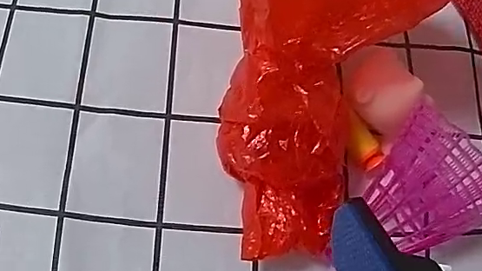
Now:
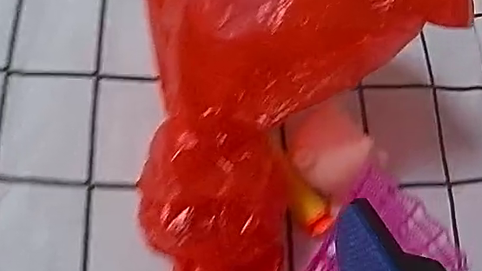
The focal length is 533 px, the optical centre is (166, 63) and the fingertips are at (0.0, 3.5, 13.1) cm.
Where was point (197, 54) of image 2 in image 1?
out of view
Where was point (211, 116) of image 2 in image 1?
[292, 46]
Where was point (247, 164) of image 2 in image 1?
[320, 91]
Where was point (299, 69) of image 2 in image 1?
[366, 11]
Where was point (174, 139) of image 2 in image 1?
[258, 66]
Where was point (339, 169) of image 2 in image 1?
[393, 106]
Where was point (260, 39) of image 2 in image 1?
out of view
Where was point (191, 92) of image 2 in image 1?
[276, 24]
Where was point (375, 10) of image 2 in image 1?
out of view
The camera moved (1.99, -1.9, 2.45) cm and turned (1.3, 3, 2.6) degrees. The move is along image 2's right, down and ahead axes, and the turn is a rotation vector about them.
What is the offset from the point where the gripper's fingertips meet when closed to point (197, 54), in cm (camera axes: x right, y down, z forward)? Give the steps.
In image 1: out of view, so can't triangulate
Depth ≈ 14.7 cm
Right of the camera = (x − centre x) × depth / focal length = (197 − 166) × 14.7 / 533 = 0.9 cm
Down from the camera = (y − centre y) × depth / focal length = (54 − 63) × 14.7 / 533 = -0.2 cm
From the fingertips = (right, down, depth) − fingertips = (0.9, -0.2, 14.7) − (0.0, 3.5, 13.1) = (0.9, -3.7, 1.6) cm
Would closing now pinch that exact spot? no
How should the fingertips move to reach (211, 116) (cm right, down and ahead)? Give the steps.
In image 1: (292, 46)
Lens distortion: small
Corrected for the turn = (292, 46) rotated by (-1.3, -3, -2.6) degrees = (262, 53)
Shift in y = 53 − 116 = -63 px
Pixels from centre = 53 − 63 = -10 px
Depth = (focal length × move down − pixels from centre × move ahead) / shift = (533 × (-1.9) − (-10) × 2.45) / (-63) = (-1012.7 − (-24.5)) / (-63) = -988.2 / (-63) = 15.7 cm
Right of the camera = (x − centre x) × depth / focal length = (211 − 166) × 15.7 / 533 = 1.3 cm
Down from the camera = (y − centre y) × depth / focal length = (116 − 63) × 15.7 / 533 = 1.6 cm
From the fingertips = (right, down, depth) − fingertips = (1.3, 1.6, 15.7) − (0.0, 3.5, 13.1) = (1.3, -1.9, 2.6) cm
Would closing now pinch that exact spot? no
